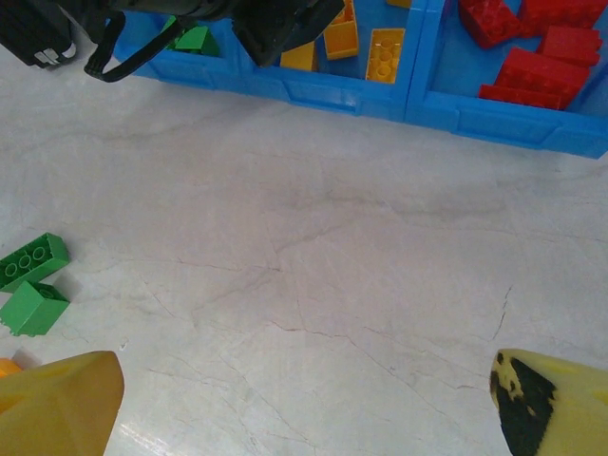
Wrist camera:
If the image were flipped top to bottom before planning, on which side, right or left, would the blue bin at 452,66 appear?
[1] right [2] left
-> [1] right
In the camera view, which side of the green brick at 43,256, right or left, faces toward the gripper?
[1] right [2] left
-> [1] right
From the camera, which is not to the left of the other, the orange lego at 387,40 or the green brick at 43,256?
[1] the green brick [2] the orange lego
-> [2] the orange lego
Once the photo is flipped left to right, which side of the frame holds the blue bin at 452,66, left or right?
[1] left [2] right
-> [1] left
